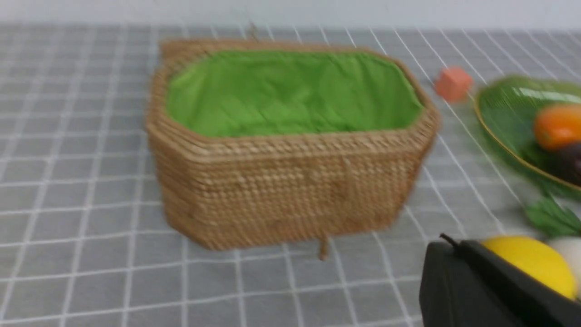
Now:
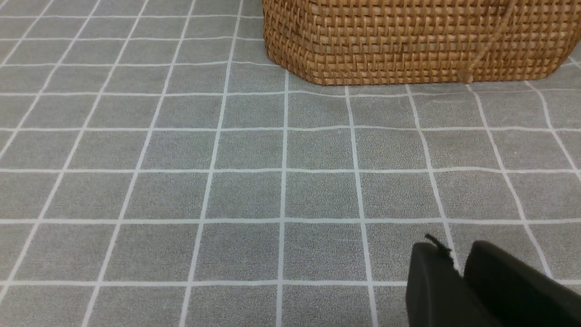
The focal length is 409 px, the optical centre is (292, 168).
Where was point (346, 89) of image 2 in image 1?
[236, 252]
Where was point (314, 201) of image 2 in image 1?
out of view
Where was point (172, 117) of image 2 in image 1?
[83, 300]
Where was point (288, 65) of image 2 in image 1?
[186, 233]
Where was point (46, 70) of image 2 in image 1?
out of view
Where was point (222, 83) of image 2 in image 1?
[126, 257]
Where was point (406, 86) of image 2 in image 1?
[285, 245]
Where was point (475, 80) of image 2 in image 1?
[336, 235]
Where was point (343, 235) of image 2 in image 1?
out of view
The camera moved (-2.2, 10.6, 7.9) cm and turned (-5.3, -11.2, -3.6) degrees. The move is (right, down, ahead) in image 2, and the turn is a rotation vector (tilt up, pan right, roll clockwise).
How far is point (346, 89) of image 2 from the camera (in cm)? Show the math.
Same point in image 1: (236, 252)
Lens distortion: small
With the camera's turn undone = (236, 252) rotated by (5.3, 11.2, 3.6) degrees = (313, 211)
Parallax in y = 211 − 89 = 122 px
Pixels from centre = 211 − 168 = 43 px
Depth = (focal length × move down − pixels from centre × move ahead) ÷ parallax = (409 × 10.6 − 43 × 7.9) ÷ 122 = (4335.4 − 339.7) ÷ 122 = 3995.7 ÷ 122 = 32.8 cm
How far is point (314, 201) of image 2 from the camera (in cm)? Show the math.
Same point in image 1: out of view, so can't triangulate
Depth ≈ 25.2 cm
